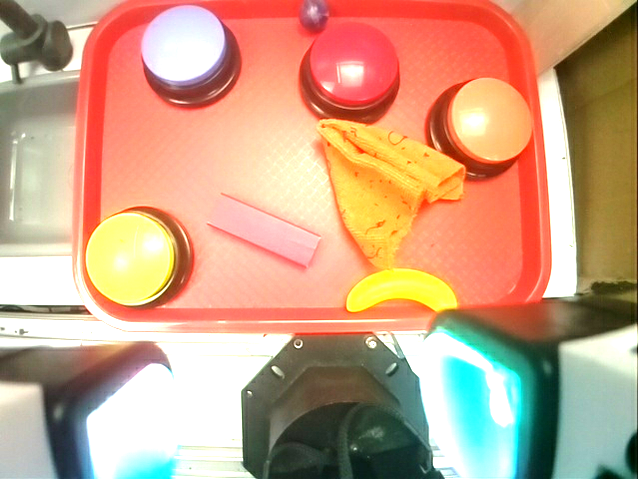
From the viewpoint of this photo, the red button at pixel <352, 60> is 24.9 cm away.
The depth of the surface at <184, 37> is 24.8 cm.
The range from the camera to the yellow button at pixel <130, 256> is 24.7 cm.
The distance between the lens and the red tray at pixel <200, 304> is 28.1 cm.
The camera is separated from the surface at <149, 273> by 25.1 cm.
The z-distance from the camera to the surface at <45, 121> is 28.8 cm.
